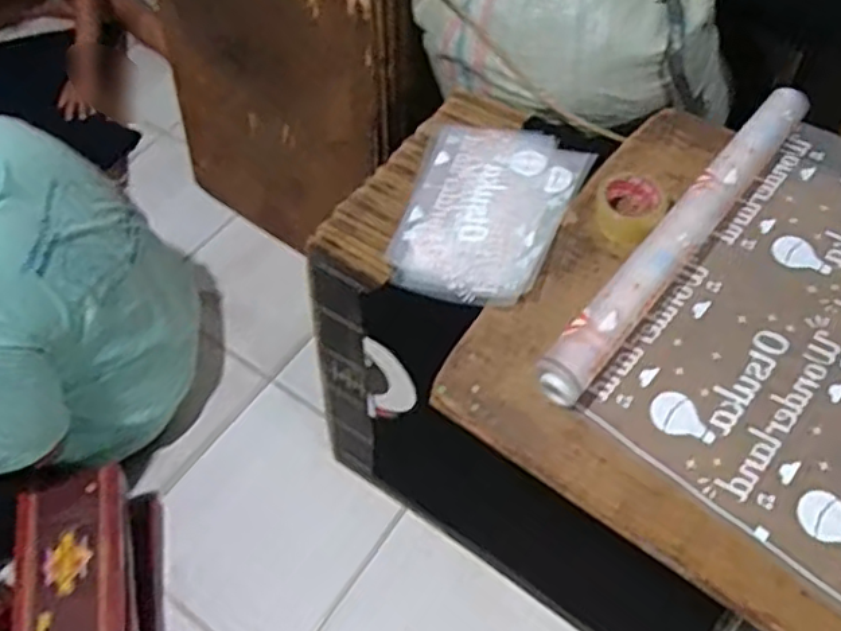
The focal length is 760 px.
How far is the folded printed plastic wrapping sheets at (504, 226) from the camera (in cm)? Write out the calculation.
Opposite edges: (523, 129), (449, 302)
Actual size ≈ 27.3 cm
Apparent size = √((523 − 449)² + (302 − 129)²) = 188 px
Depth = focal length × actual size / apparent size = 760 × 27.3 / 188 = 110.4 cm
